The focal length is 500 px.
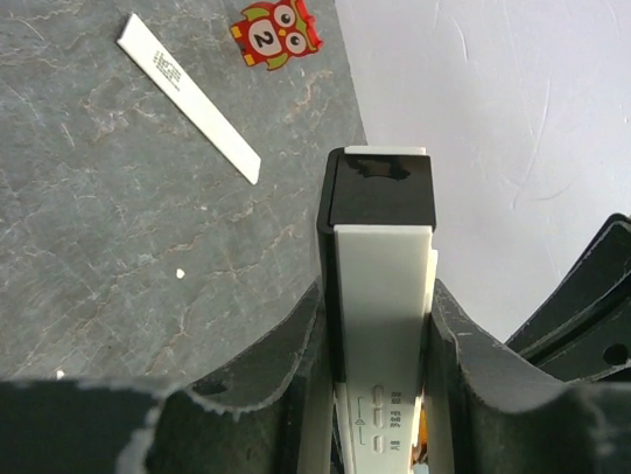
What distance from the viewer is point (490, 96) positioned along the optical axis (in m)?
0.723

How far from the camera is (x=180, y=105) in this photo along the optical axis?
358mm

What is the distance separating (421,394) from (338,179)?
61mm

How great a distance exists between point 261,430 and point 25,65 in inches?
10.57

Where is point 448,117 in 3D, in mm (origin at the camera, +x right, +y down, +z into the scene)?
(206, -185, 752)

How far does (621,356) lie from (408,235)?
13.8 centimetres

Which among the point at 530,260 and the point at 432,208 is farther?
the point at 530,260

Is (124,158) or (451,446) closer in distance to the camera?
(451,446)

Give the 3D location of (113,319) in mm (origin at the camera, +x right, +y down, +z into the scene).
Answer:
(-103, 43, 280)

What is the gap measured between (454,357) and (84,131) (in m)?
0.259

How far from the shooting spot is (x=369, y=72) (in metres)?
0.787

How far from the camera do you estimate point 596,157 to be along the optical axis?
2.226 feet

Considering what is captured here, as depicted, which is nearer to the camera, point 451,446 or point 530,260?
point 451,446

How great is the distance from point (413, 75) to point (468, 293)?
357 millimetres

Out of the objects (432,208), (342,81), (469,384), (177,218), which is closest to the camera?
(469,384)

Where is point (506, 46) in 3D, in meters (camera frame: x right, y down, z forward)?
(0.282, -0.282, 0.703)

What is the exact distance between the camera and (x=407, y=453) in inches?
5.85

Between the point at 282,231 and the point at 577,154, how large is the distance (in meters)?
0.485

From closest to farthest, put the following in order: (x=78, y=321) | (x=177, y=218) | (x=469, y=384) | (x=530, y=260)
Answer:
(x=469, y=384) → (x=78, y=321) → (x=177, y=218) → (x=530, y=260)

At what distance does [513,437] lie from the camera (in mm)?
43

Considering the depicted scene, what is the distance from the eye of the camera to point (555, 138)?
0.697 meters

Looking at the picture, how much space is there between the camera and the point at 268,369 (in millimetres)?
85

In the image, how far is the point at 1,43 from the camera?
0.826 ft
